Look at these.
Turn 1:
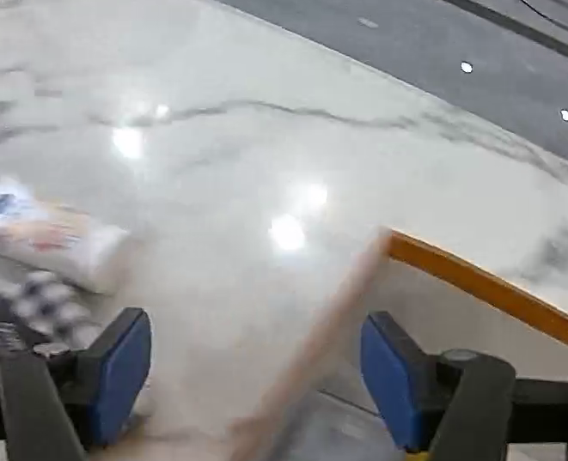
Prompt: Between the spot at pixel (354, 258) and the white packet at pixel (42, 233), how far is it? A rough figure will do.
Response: 185 mm

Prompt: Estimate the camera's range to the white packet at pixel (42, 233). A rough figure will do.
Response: 349 mm

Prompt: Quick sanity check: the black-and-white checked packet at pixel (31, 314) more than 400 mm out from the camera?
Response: No

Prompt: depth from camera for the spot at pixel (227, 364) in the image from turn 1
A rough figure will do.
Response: 339 mm

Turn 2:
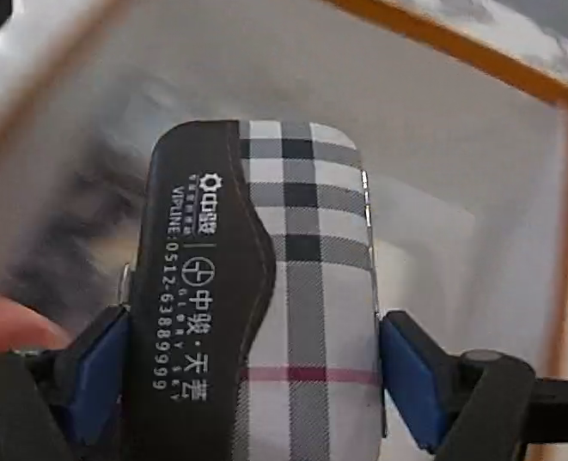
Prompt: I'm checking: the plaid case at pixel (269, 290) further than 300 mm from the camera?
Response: No

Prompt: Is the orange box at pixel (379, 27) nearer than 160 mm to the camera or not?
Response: No

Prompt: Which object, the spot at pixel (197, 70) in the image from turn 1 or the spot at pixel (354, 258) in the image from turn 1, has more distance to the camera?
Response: The spot at pixel (197, 70) in the image from turn 1

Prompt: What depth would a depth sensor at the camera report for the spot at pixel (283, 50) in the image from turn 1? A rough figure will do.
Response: 514 mm

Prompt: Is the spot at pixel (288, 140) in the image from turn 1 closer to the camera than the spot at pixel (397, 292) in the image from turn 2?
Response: No

